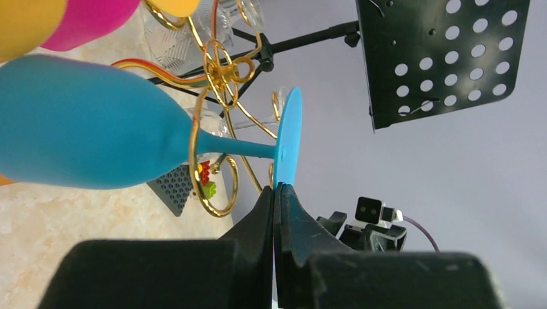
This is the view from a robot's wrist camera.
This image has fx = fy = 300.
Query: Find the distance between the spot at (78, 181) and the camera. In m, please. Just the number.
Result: 0.163
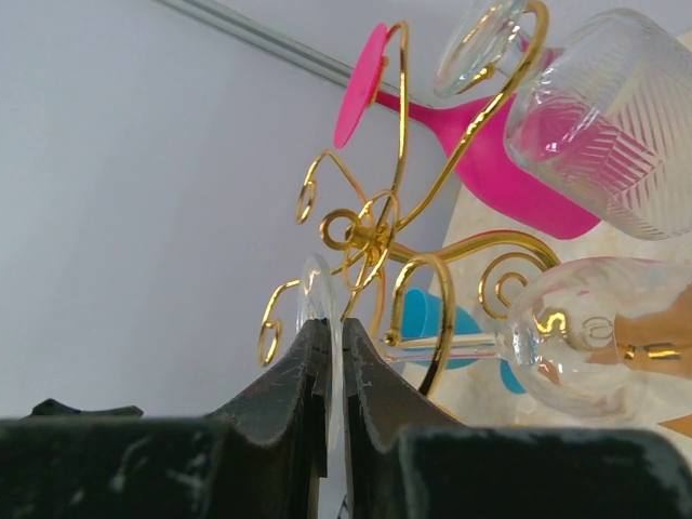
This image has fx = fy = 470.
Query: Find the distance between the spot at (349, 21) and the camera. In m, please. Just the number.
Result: 0.695
